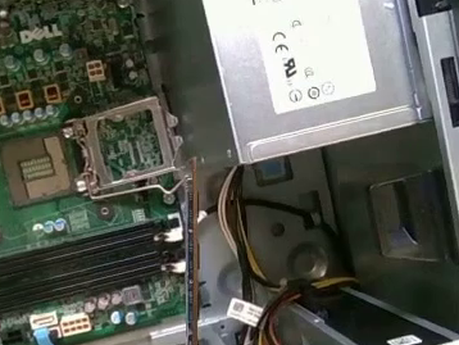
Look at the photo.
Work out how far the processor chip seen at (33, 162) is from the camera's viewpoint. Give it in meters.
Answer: Depth: 0.329 meters.
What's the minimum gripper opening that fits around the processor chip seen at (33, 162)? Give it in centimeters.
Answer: Around 3.9 centimeters across.
